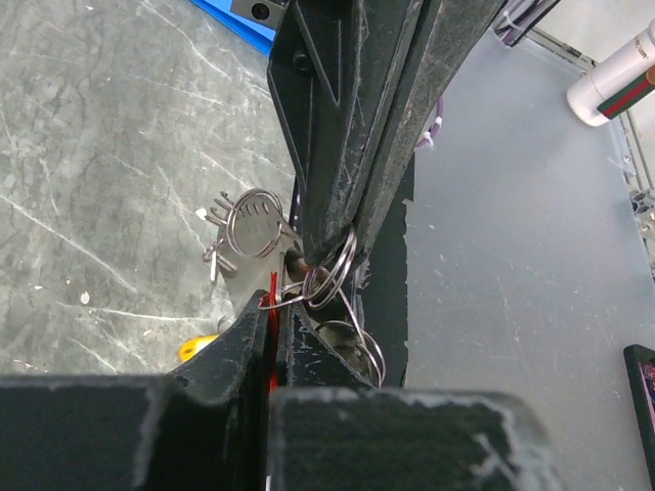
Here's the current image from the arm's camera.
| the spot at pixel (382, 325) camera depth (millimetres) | 374 |
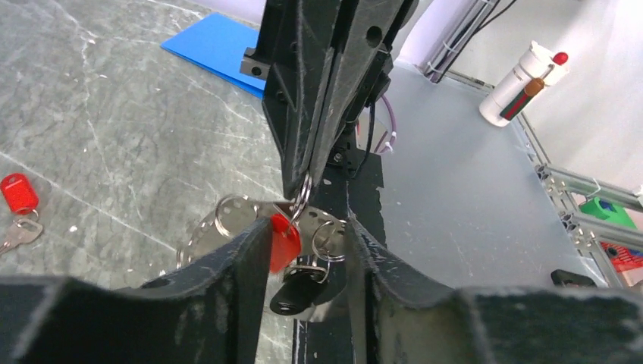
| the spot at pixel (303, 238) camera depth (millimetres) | 152 |
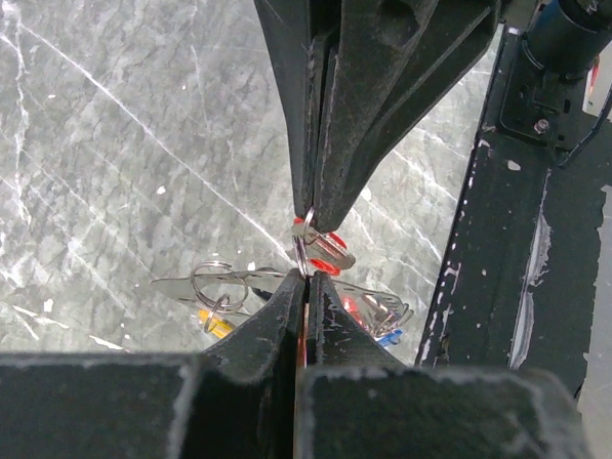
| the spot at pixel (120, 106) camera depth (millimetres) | 376 |
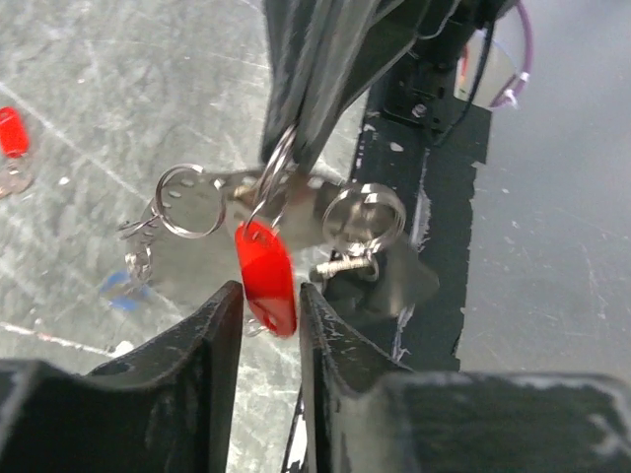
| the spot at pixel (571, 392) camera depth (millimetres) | 34 |
